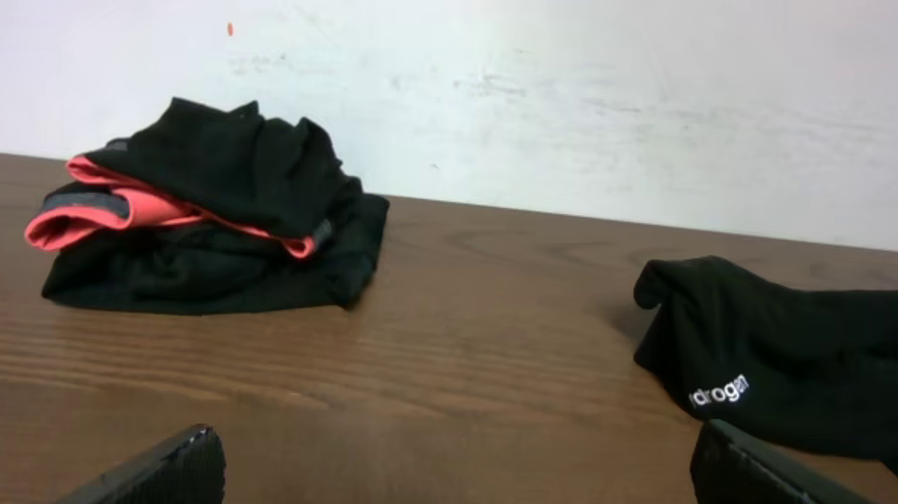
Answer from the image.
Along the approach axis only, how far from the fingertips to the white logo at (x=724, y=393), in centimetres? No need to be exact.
Roughly 19 centimetres ahead of the tips.
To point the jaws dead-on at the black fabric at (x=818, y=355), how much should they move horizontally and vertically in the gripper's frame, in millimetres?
Shift 258 millimetres right and 129 millimetres down.
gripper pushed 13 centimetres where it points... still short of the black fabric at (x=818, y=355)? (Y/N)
Y
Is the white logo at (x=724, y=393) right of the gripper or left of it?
Right, I think.
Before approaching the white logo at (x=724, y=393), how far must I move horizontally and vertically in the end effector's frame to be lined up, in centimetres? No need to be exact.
The gripper should go 19 centimetres right and 15 centimetres down.
